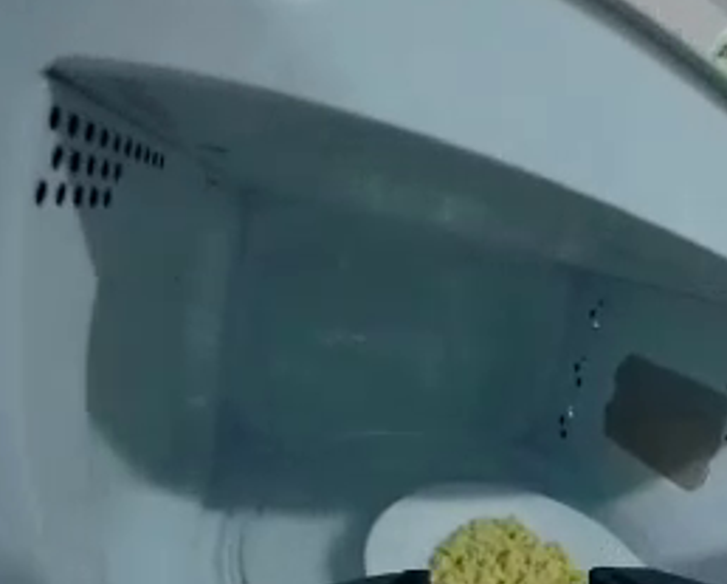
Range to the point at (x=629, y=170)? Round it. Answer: 7 cm
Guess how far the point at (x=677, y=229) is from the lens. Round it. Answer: 7 cm
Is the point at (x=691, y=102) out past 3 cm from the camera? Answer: yes
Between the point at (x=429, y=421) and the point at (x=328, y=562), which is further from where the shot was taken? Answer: the point at (x=429, y=421)
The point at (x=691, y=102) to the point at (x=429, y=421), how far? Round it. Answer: 33 cm
